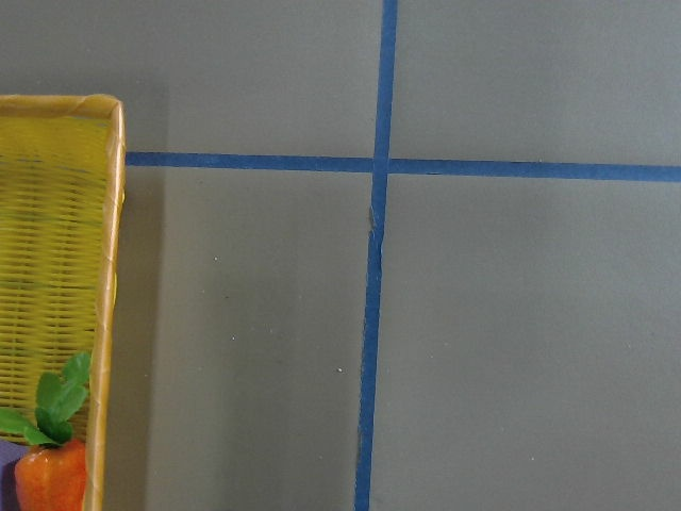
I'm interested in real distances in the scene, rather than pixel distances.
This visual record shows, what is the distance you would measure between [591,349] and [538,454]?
7.6 cm

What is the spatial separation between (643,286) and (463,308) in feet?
0.378

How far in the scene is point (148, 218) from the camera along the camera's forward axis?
1.164 feet

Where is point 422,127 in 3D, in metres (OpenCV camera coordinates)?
(0.056, -0.087, 0.337)

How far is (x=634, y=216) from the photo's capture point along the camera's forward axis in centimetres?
32.0

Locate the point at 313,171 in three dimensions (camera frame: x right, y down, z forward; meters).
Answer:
(-0.020, -0.057, 0.344)

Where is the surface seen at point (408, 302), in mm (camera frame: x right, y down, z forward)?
(45, 33, 335)

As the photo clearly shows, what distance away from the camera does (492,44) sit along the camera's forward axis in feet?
1.091

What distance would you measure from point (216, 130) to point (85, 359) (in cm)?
18.2

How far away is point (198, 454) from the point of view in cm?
34.7

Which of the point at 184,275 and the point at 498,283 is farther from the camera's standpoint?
the point at 184,275

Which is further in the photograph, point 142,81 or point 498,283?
point 142,81

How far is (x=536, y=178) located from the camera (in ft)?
1.074

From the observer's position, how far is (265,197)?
347 millimetres

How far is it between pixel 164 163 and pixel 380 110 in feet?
0.522

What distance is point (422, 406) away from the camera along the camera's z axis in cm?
33.2

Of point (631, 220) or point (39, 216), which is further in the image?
point (39, 216)

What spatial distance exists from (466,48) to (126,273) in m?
0.286

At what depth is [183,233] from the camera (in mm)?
352

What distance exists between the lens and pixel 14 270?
355mm

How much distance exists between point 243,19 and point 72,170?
0.162 metres
